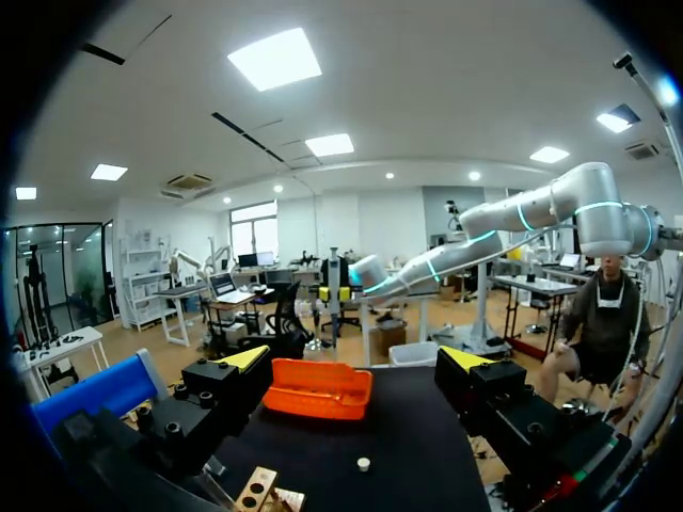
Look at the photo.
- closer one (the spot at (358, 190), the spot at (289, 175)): The spot at (289, 175)
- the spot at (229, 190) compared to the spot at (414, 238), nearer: The spot at (229, 190)
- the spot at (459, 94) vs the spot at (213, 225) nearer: The spot at (459, 94)
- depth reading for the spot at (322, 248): 5.34 m
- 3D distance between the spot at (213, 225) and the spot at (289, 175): 3.27 m
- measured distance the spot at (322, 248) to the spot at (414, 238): 2.18 m
